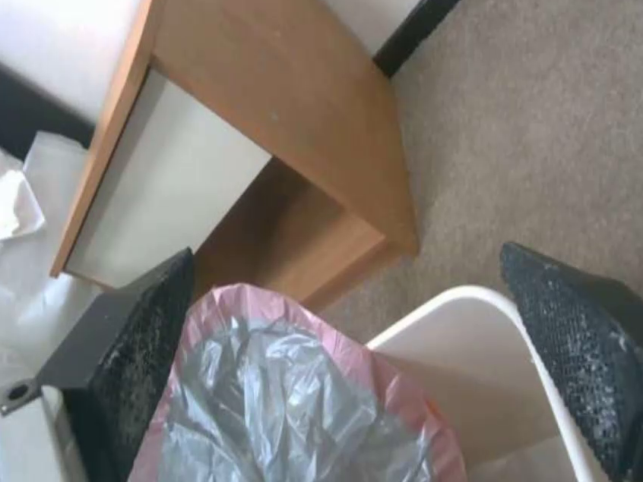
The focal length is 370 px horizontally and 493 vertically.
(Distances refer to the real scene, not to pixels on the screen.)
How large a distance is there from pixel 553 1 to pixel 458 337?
511 mm

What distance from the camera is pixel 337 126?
1.842 ft

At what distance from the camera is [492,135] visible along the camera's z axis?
0.572m

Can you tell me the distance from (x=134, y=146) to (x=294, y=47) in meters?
0.254

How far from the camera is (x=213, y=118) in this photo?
0.408m

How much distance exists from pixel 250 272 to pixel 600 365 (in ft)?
2.647

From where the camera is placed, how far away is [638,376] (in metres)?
0.072

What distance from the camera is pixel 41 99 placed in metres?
0.764

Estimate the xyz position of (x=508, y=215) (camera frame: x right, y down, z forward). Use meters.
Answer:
(0.261, -0.026, 0.520)

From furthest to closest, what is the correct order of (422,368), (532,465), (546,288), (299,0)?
1. (299,0)
2. (532,465)
3. (422,368)
4. (546,288)

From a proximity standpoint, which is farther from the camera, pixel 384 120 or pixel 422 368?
pixel 384 120

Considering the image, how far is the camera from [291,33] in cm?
55.6

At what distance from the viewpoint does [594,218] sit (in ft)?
1.437

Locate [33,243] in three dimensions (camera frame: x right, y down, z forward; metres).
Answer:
(-0.516, 0.003, 0.646)

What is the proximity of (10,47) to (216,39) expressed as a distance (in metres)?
0.557

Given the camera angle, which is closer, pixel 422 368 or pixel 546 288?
pixel 546 288

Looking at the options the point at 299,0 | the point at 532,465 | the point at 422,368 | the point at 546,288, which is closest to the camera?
the point at 546,288

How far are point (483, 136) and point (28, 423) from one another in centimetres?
62.2

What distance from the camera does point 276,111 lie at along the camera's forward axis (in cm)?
46.2

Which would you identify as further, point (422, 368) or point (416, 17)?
point (416, 17)

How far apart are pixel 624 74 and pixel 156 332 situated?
579mm

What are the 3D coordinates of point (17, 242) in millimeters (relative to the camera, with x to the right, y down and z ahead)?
(-535, 2, 631)

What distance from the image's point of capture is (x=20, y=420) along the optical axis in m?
0.064
